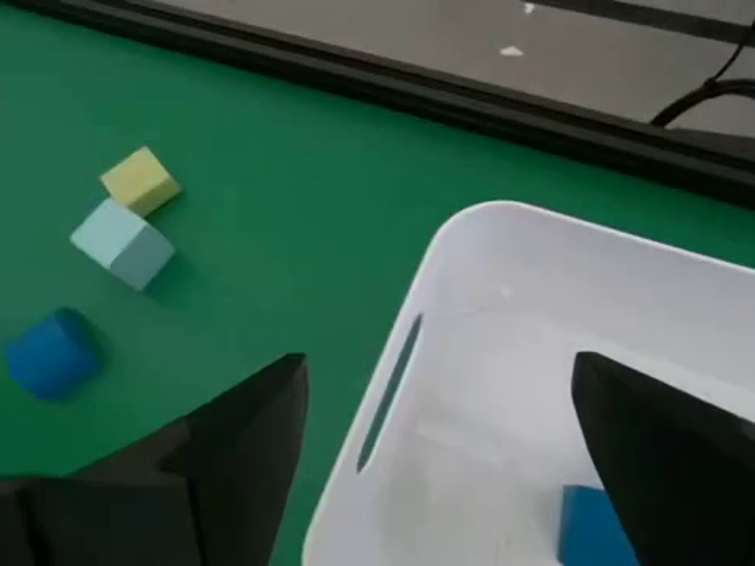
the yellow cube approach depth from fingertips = 178 millimeters
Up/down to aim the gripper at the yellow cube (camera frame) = up
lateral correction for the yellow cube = left: 145 millimeters
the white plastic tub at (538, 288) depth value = 203 millimeters
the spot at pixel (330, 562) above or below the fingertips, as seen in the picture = below
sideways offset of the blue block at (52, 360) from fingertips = left: 169 millimeters
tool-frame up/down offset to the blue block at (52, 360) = down: 61 millimeters
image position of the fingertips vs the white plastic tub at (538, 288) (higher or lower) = lower
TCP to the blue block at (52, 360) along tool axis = 113 millimeters
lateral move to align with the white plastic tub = right: 49 millimeters
